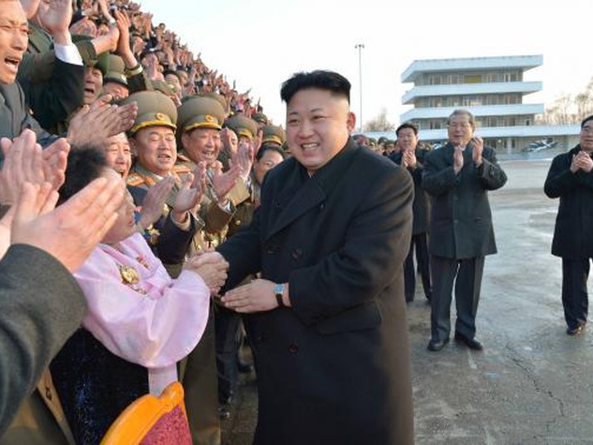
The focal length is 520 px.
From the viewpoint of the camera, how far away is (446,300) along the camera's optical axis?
480 centimetres

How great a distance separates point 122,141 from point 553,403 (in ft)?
10.9

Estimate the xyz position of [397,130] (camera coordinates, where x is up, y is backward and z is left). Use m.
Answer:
(1.23, -7.05, -1.36)

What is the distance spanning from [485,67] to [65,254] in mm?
79385

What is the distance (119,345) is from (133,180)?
5.49 ft

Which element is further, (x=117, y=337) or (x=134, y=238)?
(x=134, y=238)

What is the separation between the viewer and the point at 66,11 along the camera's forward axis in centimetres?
266

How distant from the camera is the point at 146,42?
10704 mm

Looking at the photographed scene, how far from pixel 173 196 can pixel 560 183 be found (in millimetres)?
3831

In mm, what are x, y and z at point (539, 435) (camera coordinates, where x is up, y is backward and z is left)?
(-1315, -3268, -1499)

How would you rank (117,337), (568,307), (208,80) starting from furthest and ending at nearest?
(208,80)
(568,307)
(117,337)

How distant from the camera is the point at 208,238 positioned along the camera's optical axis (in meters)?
3.45

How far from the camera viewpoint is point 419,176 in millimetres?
6560

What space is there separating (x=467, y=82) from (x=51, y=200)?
3121 inches

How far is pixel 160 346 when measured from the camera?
1.59m

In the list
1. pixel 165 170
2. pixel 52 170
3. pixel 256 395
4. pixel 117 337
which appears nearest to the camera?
pixel 52 170

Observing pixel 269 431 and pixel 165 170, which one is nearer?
pixel 269 431

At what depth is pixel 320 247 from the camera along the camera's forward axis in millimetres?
2086

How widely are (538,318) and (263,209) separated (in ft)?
14.1

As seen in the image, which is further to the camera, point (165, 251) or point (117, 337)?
point (165, 251)

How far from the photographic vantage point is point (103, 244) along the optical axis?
173 cm

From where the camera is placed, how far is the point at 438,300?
4.82 meters

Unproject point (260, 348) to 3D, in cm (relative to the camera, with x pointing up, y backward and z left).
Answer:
(-53, -217, 15)
